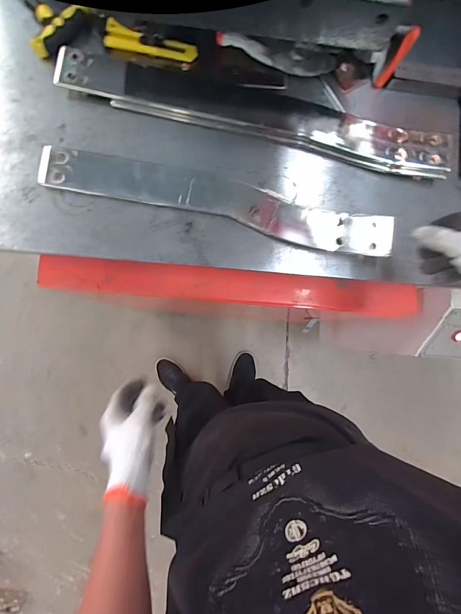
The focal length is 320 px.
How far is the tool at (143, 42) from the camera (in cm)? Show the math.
Edge pixels: (104, 28), (196, 59)
True size across the line of sight ≈ 14.3 cm
Size in the image = √((196 - 104)² + (59 - 28)²) = 97 px
Distance from the camera = focal length · true size / size in the image = 320 · 14.3 / 97 = 47.2 cm
